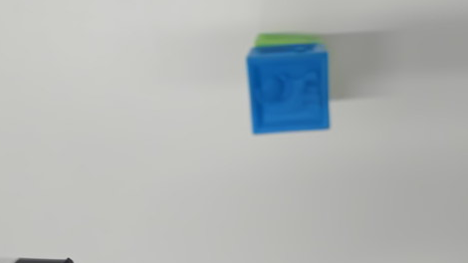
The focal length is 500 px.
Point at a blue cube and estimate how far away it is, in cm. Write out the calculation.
Pixel: (287, 75)
Edge pixels: (250, 90), (327, 86)
Size in pixels = √((327 - 250)² + (90 - 86)²) = 77 px
Physical size ≈ 5.2 cm
Depth = focal length × physical size / size in pixels = 500 × 5.2 / 77 = 33.8 cm
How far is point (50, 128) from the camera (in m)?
0.454
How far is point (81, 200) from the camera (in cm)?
47.4
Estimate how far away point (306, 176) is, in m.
0.466
